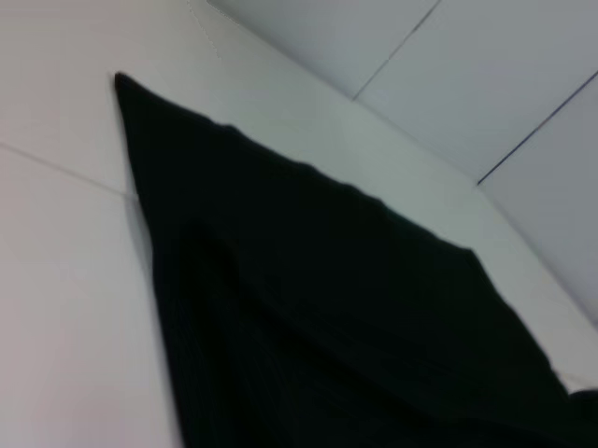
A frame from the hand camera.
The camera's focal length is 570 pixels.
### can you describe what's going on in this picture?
a piece of dark fabric is spread over a pale, smooth surface, with some soft folds in it. behind it are whitish panels with thin dark seams between them. the view is tilted and a bit blurry.

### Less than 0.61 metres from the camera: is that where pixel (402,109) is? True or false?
false

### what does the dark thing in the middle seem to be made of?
it looks like some kind of soft fabric.

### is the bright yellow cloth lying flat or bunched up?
the cloth is actually black, not yellow, and it's mostly spread out with some folds.

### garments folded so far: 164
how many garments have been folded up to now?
164 garments

